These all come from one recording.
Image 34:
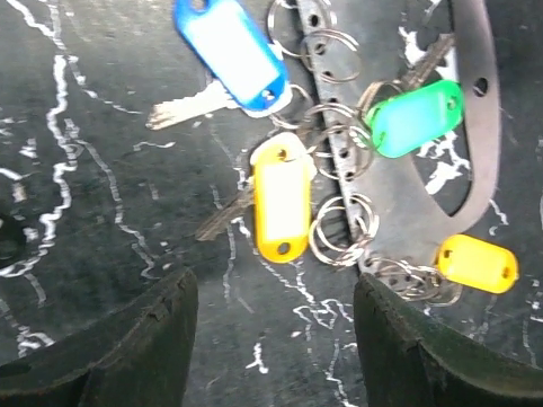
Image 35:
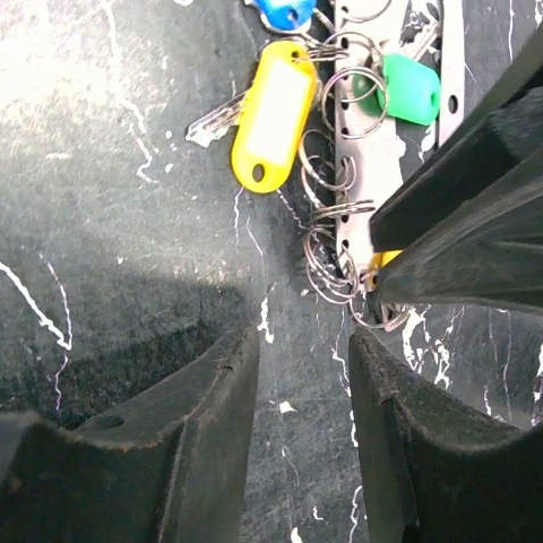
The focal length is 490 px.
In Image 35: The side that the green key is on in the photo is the right.
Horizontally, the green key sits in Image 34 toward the right.
